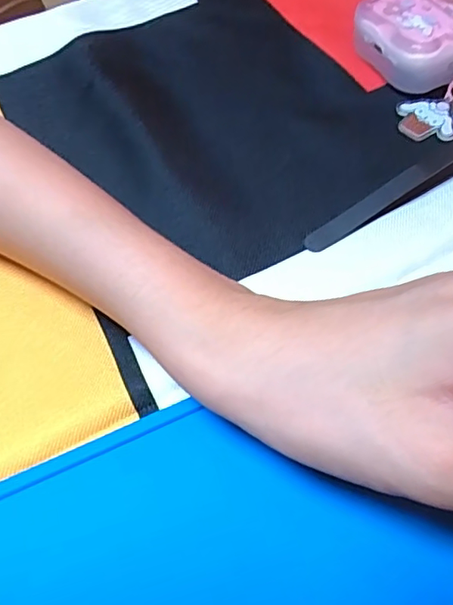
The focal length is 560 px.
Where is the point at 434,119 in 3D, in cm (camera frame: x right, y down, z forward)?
(10.2, -9.0, 26.8)

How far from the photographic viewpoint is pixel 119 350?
0.221 metres

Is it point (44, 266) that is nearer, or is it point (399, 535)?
point (399, 535)

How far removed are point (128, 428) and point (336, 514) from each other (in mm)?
78

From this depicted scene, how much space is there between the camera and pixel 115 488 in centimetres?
19.5

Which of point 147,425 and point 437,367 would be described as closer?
point 437,367

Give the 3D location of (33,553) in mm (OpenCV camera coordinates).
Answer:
(-64, 83, 188)

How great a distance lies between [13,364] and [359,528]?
0.471 ft

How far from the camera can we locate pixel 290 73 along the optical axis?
29.7 centimetres

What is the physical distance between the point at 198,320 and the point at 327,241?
0.092 metres

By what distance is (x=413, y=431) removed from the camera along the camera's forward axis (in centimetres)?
13.5

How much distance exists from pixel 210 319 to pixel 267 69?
0.622 ft

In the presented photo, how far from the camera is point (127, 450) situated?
0.650 feet

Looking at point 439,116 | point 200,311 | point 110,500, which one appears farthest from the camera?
point 439,116

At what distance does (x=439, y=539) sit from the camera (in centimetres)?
16.9

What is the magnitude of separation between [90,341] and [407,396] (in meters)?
0.132

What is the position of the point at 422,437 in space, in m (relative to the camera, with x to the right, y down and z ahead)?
(0.048, 0.033, 0.133)

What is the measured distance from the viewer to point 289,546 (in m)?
0.180

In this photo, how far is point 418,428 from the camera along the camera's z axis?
13.5 centimetres

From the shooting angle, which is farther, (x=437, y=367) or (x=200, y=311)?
(x=200, y=311)

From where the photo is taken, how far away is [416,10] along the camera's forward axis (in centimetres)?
27.6

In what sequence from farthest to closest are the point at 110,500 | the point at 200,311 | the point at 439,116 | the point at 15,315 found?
the point at 439,116
the point at 15,315
the point at 110,500
the point at 200,311

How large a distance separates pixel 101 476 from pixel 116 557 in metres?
0.027
